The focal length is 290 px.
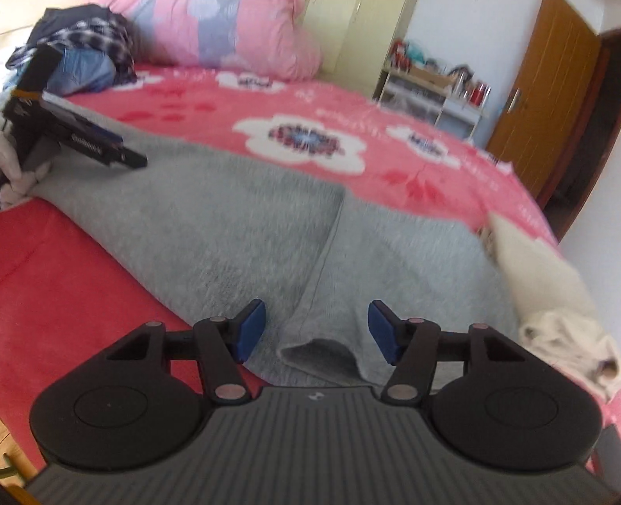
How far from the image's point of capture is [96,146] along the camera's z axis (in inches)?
9.18

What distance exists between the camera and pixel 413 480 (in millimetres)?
35

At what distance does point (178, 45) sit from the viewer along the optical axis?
0.700m

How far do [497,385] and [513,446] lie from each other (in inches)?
0.75

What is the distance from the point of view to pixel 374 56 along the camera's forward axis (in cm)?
175.0

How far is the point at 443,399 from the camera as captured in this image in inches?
2.12

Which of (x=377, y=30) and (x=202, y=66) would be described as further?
(x=377, y=30)

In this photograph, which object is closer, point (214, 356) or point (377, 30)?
point (214, 356)

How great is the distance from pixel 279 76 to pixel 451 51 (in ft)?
6.149

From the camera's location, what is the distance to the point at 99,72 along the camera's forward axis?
47.2 cm

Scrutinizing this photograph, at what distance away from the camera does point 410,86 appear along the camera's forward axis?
1821 millimetres

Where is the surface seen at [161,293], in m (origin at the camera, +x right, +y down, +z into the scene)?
(-0.105, 0.029, 0.183)

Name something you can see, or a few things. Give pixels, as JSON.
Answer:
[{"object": "grey garment", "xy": [248, 216]}, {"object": "cream cloth", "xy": [545, 287]}]

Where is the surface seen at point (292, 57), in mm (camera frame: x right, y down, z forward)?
(-71, -712, 892)

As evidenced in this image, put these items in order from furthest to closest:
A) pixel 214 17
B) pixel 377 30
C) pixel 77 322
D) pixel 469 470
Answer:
1. pixel 377 30
2. pixel 214 17
3. pixel 77 322
4. pixel 469 470

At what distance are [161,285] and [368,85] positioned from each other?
218.3 cm

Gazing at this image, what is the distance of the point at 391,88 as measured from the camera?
5.975ft

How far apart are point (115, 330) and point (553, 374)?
222 millimetres
